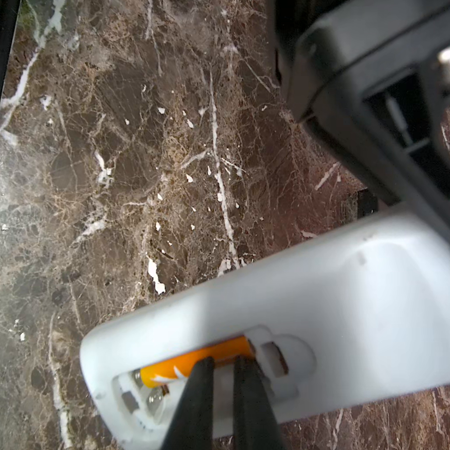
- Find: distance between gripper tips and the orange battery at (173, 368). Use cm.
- approx. 1.5 centimetres
